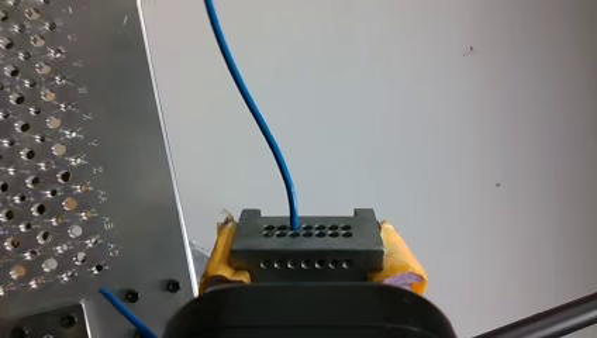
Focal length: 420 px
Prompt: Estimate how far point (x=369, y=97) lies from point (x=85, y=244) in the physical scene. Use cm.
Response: 37.5

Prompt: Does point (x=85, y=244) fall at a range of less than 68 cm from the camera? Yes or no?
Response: Yes

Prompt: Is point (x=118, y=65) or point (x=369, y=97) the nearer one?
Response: point (x=118, y=65)

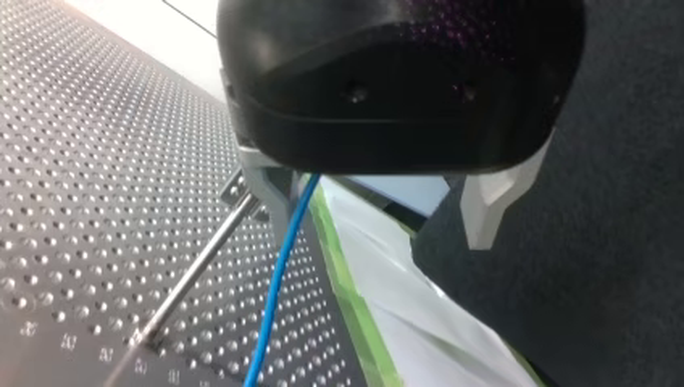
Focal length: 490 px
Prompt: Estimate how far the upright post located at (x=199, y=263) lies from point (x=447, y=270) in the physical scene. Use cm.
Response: 71.0

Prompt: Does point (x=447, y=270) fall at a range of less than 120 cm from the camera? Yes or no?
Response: Yes

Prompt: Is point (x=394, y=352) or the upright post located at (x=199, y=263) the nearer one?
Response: upright post located at (x=199, y=263)

